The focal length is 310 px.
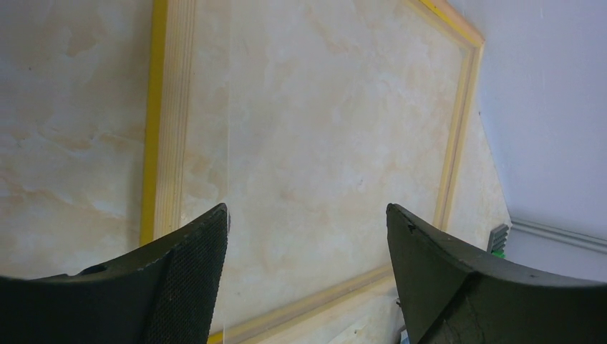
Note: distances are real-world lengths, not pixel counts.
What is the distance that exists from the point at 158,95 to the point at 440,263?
161mm

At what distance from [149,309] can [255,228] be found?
16.2cm

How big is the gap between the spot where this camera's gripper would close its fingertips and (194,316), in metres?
0.067

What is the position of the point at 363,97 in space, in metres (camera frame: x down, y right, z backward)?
(-0.072, 0.053, -0.298)

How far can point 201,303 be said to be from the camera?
110 millimetres

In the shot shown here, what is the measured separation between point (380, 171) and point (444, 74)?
179 millimetres

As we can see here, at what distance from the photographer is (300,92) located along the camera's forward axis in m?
0.241

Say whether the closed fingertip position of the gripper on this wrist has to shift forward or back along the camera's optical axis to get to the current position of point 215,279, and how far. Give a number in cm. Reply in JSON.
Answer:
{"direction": "back", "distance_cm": 2.2}

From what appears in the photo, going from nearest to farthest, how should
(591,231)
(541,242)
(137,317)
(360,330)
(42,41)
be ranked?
(137,317)
(42,41)
(360,330)
(591,231)
(541,242)

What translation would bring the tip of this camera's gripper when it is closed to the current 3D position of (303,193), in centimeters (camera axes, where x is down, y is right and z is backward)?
(-0.1, -0.4, -11.5)

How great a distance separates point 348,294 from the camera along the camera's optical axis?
1.126 feet

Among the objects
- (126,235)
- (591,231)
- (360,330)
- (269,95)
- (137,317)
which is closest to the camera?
(137,317)

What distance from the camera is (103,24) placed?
14.7cm

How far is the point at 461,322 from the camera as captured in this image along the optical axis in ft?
0.254

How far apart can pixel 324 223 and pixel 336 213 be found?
18 mm

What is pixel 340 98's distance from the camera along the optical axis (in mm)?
275

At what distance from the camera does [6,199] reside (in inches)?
5.29

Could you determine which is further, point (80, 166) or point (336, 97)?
point (336, 97)

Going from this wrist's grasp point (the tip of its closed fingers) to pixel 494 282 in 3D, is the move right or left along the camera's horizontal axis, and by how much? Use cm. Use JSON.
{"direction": "right", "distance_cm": 3.9}

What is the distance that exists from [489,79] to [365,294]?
38.9 cm

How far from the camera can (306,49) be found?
0.780ft

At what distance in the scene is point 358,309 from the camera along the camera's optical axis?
365 mm

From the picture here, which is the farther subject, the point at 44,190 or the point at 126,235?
the point at 126,235

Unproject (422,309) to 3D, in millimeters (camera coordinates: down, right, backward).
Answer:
(46, 38, -103)

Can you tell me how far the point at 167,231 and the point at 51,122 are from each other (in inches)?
3.21

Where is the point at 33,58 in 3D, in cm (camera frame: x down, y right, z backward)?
(-4.9, -11.9, -13.2)

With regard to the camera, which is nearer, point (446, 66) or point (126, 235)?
point (126, 235)
